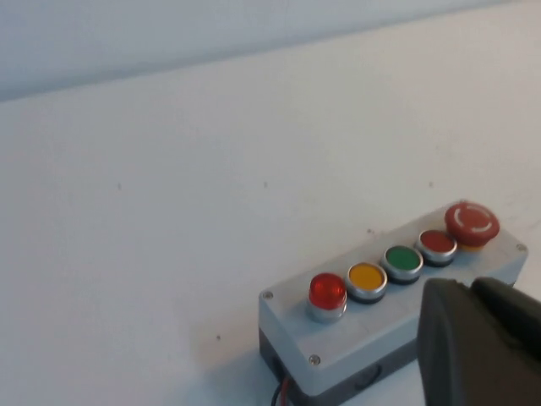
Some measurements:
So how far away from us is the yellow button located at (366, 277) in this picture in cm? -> Roughly 32.7 centimeters.
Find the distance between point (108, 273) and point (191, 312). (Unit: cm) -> Best guess: 8.7 centimeters.
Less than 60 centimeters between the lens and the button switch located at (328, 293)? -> Yes
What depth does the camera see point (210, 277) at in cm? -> 45.0 centimeters or so.
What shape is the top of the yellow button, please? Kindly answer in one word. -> Round
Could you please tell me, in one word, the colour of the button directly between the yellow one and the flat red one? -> Green
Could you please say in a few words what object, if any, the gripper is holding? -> Nothing visible
